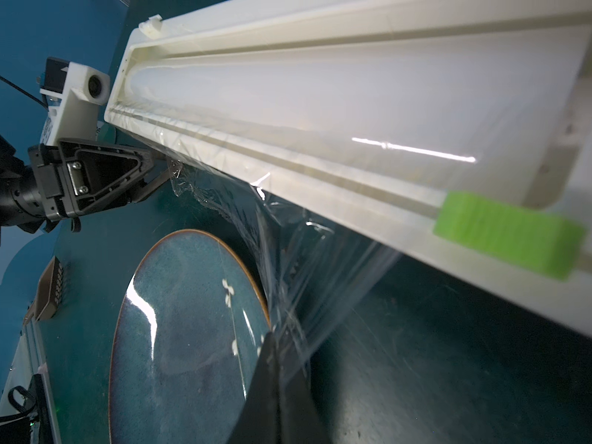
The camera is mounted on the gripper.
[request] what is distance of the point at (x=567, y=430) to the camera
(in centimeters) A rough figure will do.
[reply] 11cm
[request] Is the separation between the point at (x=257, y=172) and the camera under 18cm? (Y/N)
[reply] Y
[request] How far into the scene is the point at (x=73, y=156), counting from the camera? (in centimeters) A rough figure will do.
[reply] 20cm
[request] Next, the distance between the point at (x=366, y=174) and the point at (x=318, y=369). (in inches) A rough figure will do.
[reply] 5in
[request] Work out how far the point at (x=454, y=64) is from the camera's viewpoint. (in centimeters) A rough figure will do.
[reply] 8cm
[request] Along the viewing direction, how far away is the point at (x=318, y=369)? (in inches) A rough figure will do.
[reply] 6in
